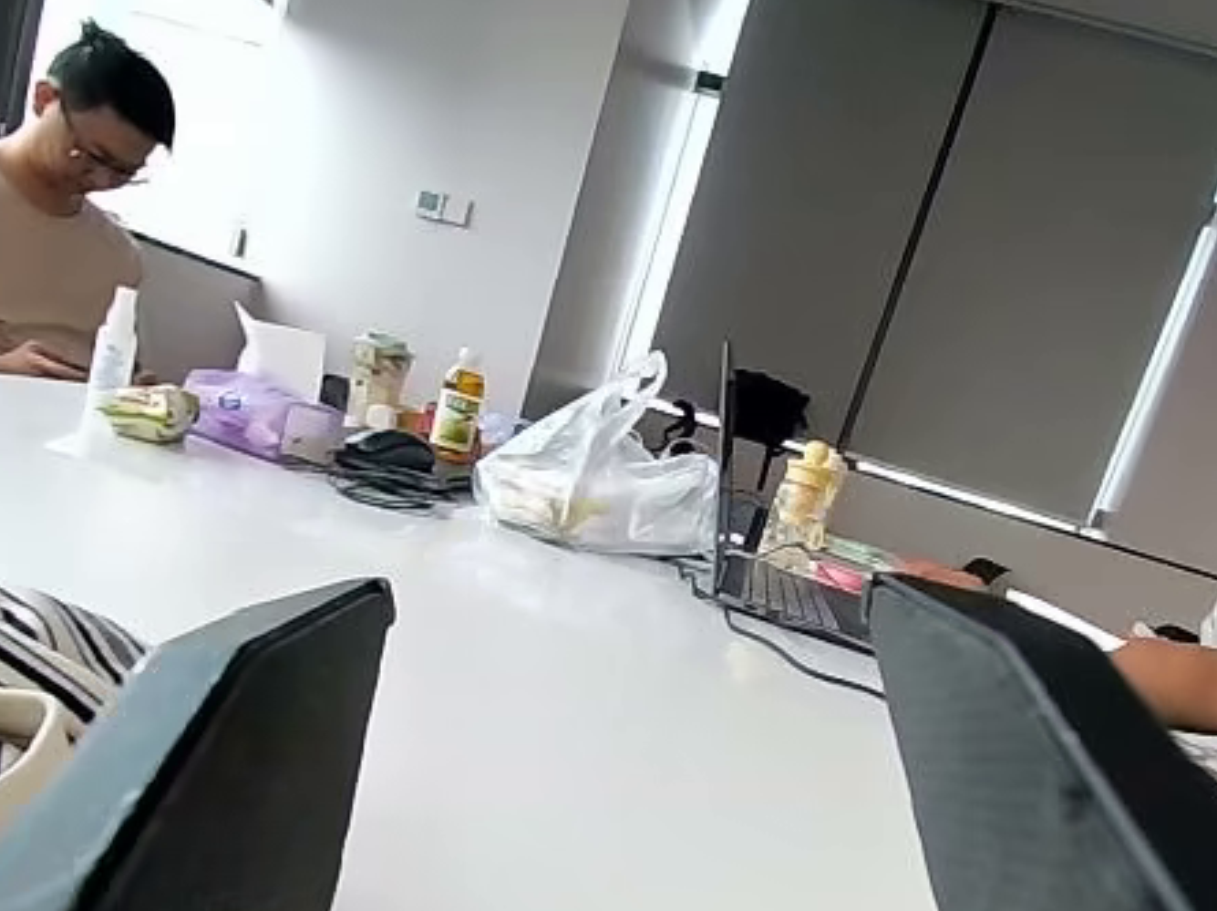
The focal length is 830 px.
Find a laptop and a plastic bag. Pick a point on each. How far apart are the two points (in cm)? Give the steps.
Laptop: at (761, 592), depth ≈ 85.2 cm
Plastic bag: at (572, 482), depth ≈ 83.9 cm
Gap in the image plane ≈ 22.3 cm
Depth gap = 85.2 − 83.9 = 1.3 cm
Distance = √(gap in the image plane² + depth gap²) = √(22.3² + 1.3²) = 22.3 cm
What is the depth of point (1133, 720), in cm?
6.4
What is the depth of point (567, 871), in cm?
26.3
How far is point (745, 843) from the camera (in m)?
0.320
